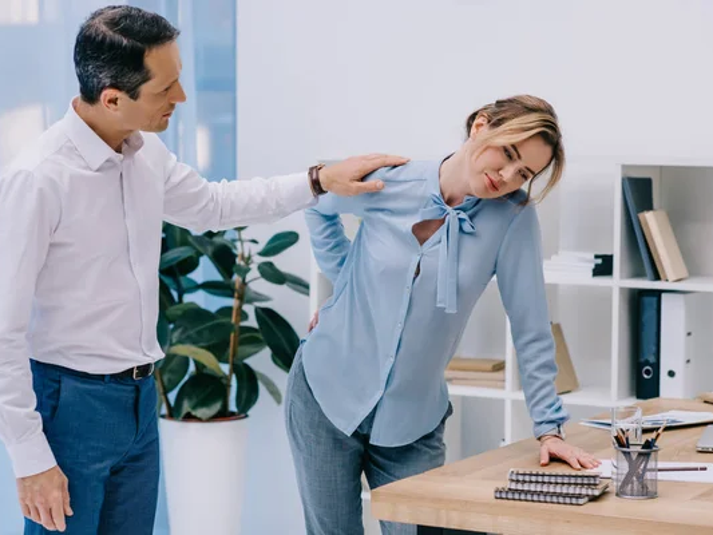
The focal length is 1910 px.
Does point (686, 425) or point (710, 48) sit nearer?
point (686, 425)

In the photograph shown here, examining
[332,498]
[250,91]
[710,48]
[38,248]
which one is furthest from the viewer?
[250,91]

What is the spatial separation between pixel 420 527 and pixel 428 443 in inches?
28.5

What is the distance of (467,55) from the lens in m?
6.61

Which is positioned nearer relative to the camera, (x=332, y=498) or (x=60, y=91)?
(x=332, y=498)

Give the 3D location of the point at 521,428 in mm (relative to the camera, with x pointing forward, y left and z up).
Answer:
(6174, -532, -521)

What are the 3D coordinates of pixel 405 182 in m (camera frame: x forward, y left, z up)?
(3.88, -0.10, 0.17)

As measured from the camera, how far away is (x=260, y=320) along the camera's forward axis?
6672 millimetres

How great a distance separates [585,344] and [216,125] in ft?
5.79

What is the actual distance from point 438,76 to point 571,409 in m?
1.26

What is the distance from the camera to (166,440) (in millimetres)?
6673

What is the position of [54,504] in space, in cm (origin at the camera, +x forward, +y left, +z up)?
(326, 52, -41)

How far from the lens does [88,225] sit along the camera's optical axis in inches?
131

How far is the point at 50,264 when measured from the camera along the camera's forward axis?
331 cm

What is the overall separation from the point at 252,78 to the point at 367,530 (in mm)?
1818

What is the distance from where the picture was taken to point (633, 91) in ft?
20.4

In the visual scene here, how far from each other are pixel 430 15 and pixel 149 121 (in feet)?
11.2

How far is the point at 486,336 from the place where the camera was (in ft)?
21.9

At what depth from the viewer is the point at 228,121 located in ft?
24.0

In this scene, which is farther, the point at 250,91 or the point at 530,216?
the point at 250,91

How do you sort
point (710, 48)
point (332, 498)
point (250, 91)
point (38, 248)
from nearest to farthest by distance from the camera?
point (38, 248) → point (332, 498) → point (710, 48) → point (250, 91)

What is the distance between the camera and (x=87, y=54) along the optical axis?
11.0ft

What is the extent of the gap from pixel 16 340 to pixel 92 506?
41cm
